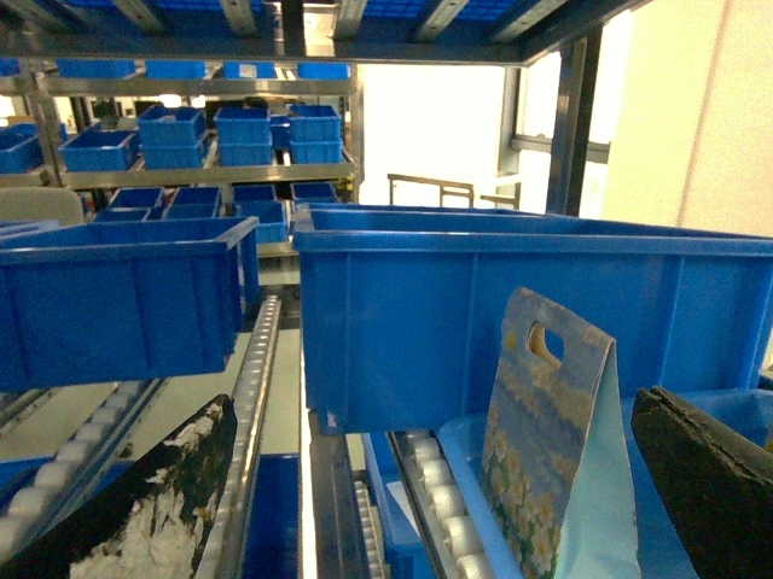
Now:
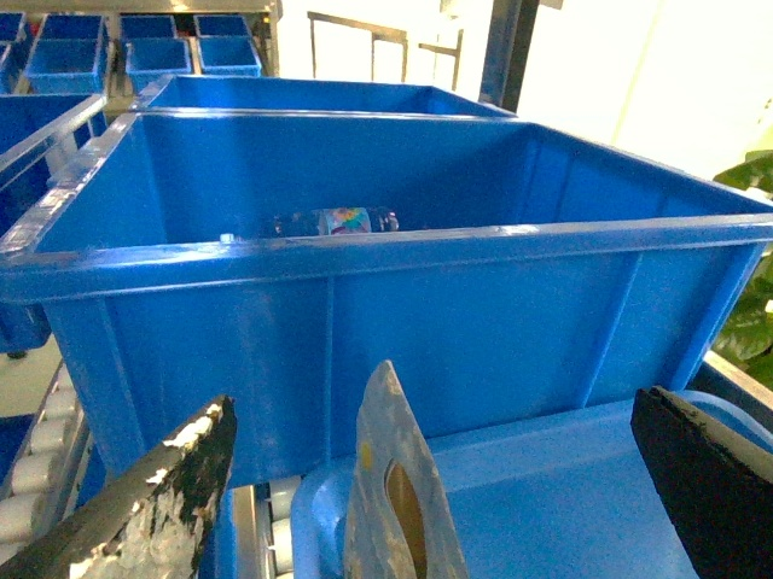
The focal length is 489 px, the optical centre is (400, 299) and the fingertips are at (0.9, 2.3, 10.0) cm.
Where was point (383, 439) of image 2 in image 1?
[524, 318]
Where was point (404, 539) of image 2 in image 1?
[544, 362]
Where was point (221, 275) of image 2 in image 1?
[415, 245]
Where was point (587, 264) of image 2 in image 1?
[645, 264]
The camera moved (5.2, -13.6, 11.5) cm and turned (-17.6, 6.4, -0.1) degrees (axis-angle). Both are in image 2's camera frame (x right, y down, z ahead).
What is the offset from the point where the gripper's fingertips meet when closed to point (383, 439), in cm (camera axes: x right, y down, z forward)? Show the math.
In image 1: (524, 318)
Lens distortion: small
Corrected for the turn = (524, 318) rotated by (17.6, -6.4, 0.1) degrees = (470, 166)
Parallax in y = 166 - 439 = -273 px
Pixels from centre = 166 - 299 = -133 px
Depth = (focal length * move down - pixels from centre * move ahead) / parallax = (489 * (-13.6) - (-133) * 11.5) / (-273) = (-6650.4 - (-1529.5)) / (-273) = -5120.9 / (-273) = 18.8 cm
Right of the camera = (x - centre x) * depth / focal length = (383 - 400) * 18.8 / 489 = -0.7 cm
Down from the camera = (y - centre y) * depth / focal length = (439 - 299) * 18.8 / 489 = 5.4 cm
Offset = (right, down, depth) - fingertips = (-0.7, 5.4, 18.8) - (0.9, 2.3, 10.0) = (-1.6, 3.1, 8.8) cm
Is that point where the fingertips would close? no
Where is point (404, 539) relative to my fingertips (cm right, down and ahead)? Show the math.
In image 1: (544, 362)
Lens distortion: small
Corrected for the turn = (544, 362) rotated by (17.6, -6.4, 0.1) degrees = (487, 211)
Parallax in y = 211 - 539 = -328 px
Pixels from centre = 211 - 299 = -88 px
Depth = (focal length * move down - pixels from centre * move ahead) / parallax = (489 * (-13.6) - (-88) * 11.5) / (-328) = (-6650.4 - (-1012)) / (-328) = -5638.4 / (-328) = 17.2 cm
Right of the camera ≈ 0.1 cm
Down from the camera ≈ 8.6 cm
Offset = (right, down, depth) - fingertips = (0.1, 8.6, 17.2) - (0.9, 2.3, 10.0) = (-0.8, 6.3, 7.2) cm
Is that point where the fingertips would close? no
